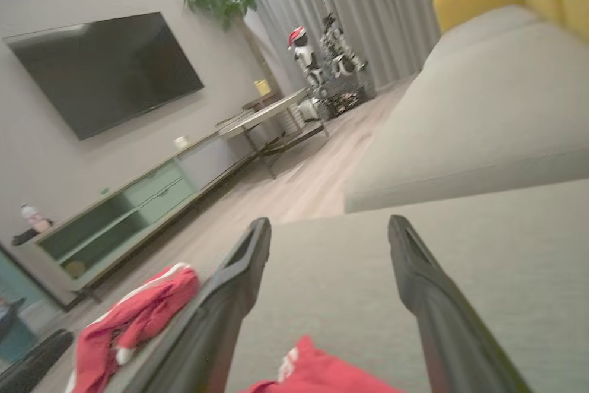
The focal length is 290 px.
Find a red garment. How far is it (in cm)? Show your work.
Pixel: (139, 316)
Endpoints: (109, 310), (141, 341)
Size in pixels = √((141 - 109)² + (341 - 310)²) = 45 px
Real size ≈ 6.2 cm
Depth = focal length · real size / size in pixels = 290 · 6.2 / 45 = 40.0 cm
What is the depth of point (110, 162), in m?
2.153
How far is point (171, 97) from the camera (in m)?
2.518
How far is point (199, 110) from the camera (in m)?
2.843
